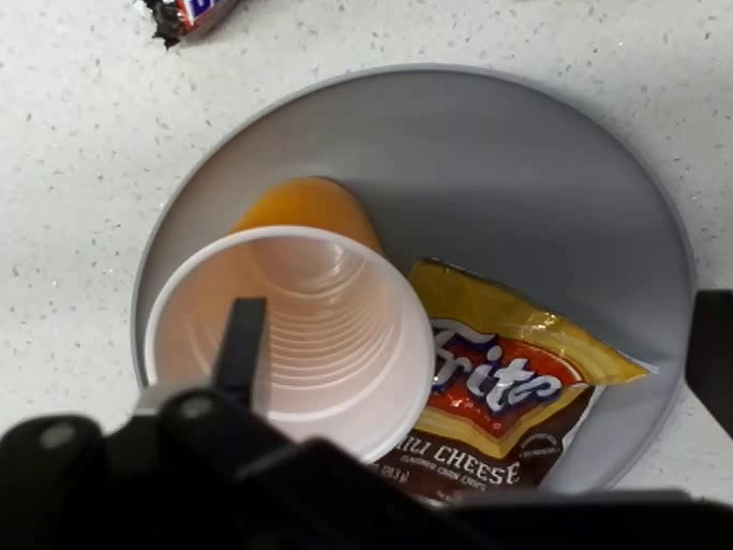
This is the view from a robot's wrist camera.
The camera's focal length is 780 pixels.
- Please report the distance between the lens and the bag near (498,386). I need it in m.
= 0.361
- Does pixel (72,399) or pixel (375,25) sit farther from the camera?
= pixel (72,399)
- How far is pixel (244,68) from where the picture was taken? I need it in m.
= 0.330
